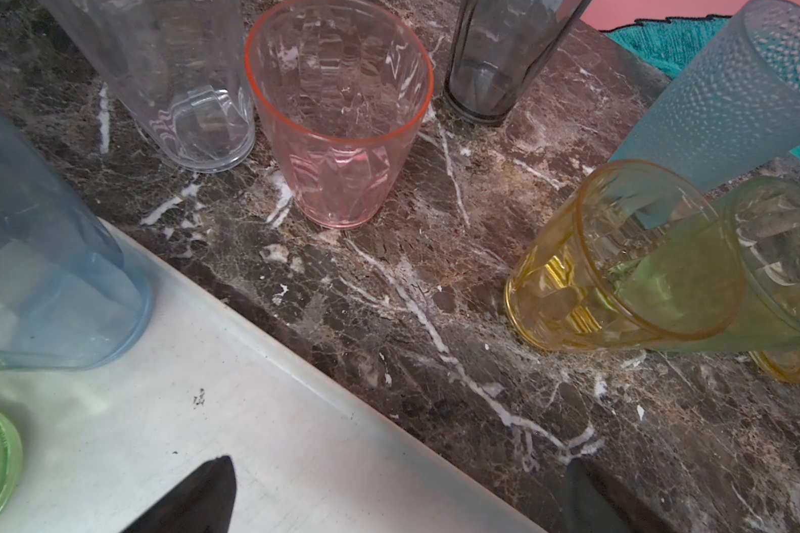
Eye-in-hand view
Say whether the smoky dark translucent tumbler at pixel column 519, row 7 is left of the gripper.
Nope.
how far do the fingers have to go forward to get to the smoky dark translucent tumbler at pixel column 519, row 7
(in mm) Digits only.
188
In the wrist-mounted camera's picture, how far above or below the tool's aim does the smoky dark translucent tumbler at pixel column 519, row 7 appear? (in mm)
134 up
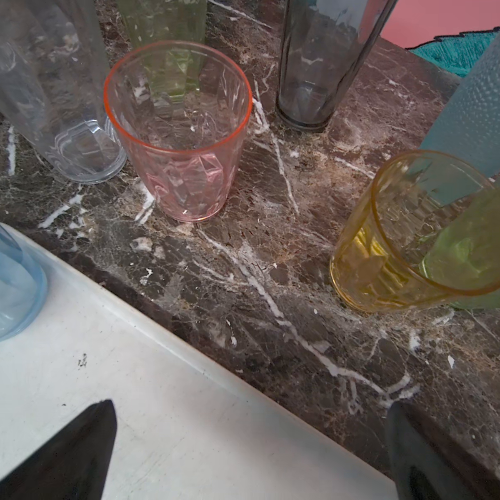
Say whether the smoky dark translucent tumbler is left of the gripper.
Nope.
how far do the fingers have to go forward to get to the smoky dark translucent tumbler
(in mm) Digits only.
190
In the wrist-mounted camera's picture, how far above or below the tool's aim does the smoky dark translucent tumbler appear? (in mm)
135 up
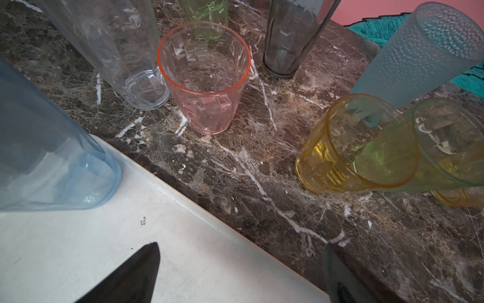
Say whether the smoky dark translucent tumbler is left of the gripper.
Nope.
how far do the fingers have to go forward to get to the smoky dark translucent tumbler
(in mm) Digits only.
181
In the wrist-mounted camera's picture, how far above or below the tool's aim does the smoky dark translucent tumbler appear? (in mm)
133 up
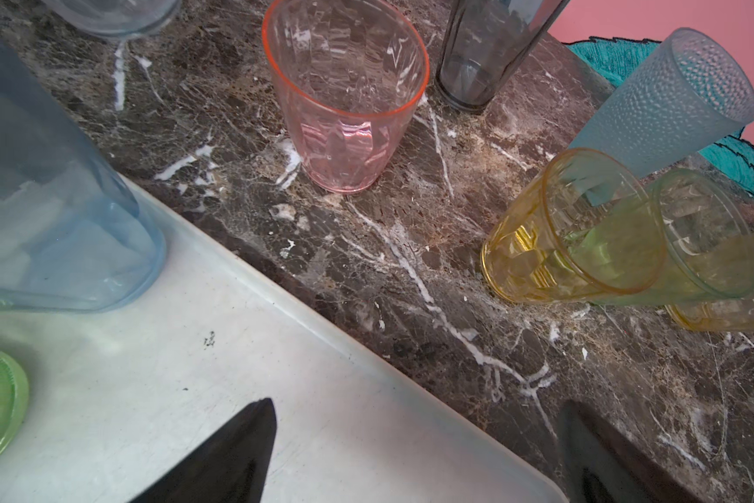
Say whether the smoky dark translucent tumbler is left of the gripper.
Nope.
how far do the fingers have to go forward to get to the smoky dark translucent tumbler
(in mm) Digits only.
195
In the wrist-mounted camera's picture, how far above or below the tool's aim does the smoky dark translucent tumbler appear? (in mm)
134 up
